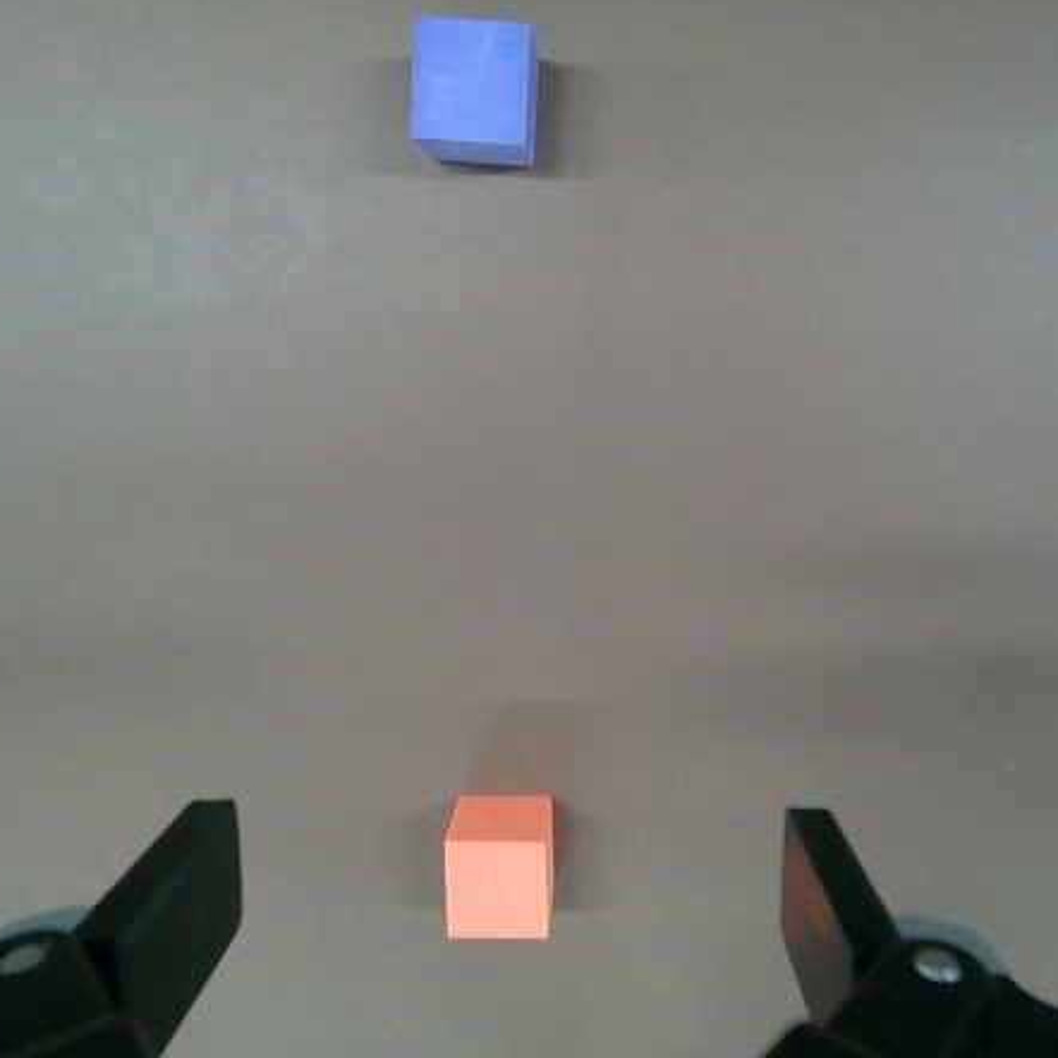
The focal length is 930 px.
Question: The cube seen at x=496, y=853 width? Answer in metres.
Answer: ~0.063 m

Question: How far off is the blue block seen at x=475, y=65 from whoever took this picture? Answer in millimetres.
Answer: ~473 mm

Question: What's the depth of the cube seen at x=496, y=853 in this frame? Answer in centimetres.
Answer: ~54.8 cm

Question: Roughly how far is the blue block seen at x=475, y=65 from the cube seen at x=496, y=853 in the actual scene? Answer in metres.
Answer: ~0.440 m

